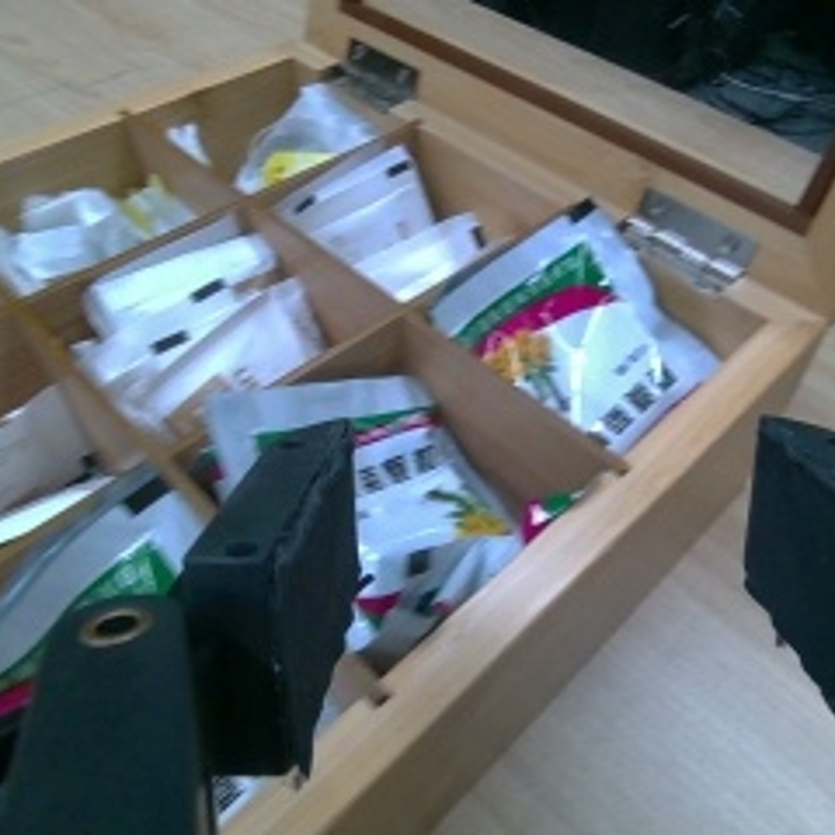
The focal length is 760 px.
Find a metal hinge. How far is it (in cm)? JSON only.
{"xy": [673, 234], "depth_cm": 22.1}
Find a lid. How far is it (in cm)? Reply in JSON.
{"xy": [607, 126], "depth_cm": 23.0}
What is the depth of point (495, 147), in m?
0.249
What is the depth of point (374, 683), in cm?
13.1
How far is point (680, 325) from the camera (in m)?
0.219
